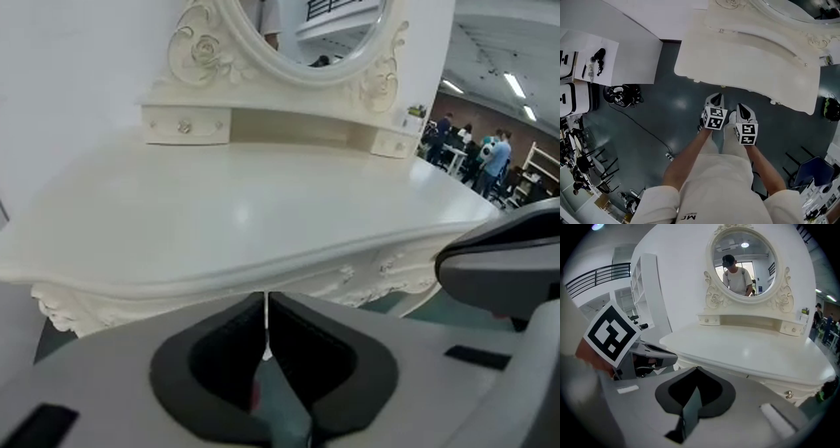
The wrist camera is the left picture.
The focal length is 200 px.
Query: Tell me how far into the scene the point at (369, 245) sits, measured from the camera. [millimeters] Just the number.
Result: 228
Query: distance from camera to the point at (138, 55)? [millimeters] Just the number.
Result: 280
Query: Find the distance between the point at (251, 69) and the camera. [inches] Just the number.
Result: 14.6
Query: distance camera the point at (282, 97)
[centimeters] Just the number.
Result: 43.5
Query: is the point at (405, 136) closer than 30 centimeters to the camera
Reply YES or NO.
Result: NO
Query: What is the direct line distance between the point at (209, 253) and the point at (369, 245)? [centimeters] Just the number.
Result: 17.7
